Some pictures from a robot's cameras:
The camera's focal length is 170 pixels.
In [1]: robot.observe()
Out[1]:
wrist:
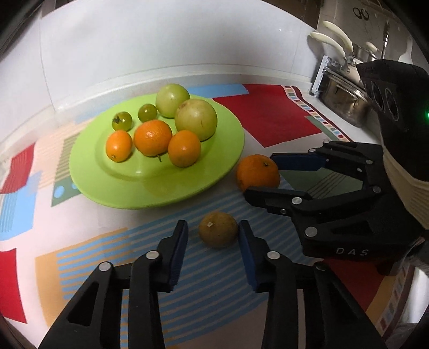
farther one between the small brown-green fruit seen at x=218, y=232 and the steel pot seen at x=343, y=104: the steel pot
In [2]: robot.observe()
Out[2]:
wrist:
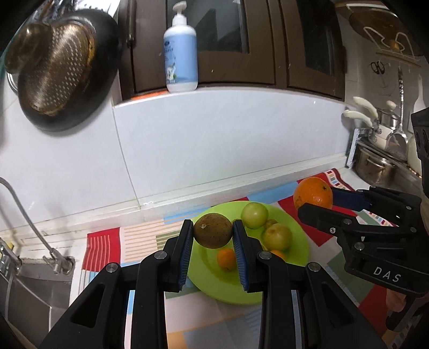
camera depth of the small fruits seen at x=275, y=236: 23 cm
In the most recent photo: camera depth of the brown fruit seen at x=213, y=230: 11 cm
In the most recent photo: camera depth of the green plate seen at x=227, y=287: 20 cm
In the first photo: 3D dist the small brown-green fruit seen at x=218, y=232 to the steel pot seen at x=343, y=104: 54 cm
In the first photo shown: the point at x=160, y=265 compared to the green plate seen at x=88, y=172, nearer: the point at x=160, y=265
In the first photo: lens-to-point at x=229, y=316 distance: 9 cm
